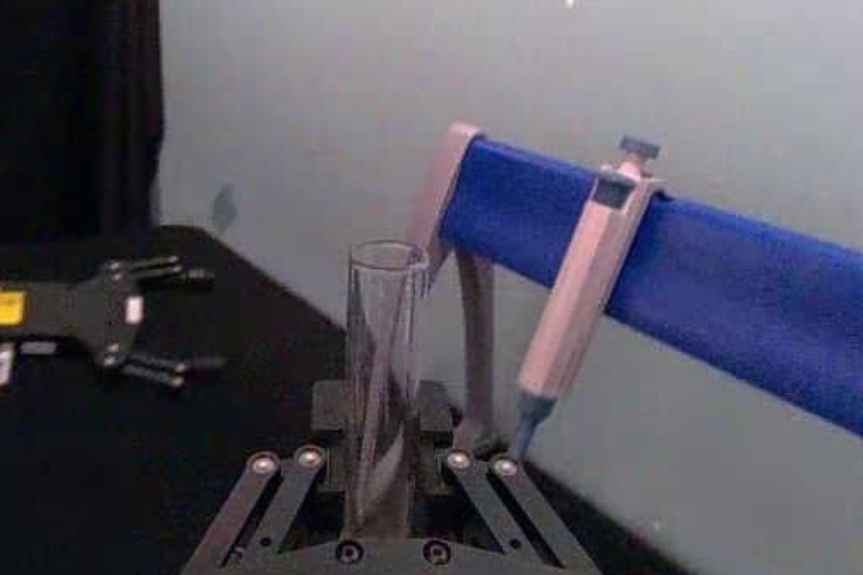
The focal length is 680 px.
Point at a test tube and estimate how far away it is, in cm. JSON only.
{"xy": [383, 383], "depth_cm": 13.7}
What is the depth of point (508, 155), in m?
0.406
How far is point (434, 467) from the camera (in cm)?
13.8
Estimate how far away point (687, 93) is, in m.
0.424
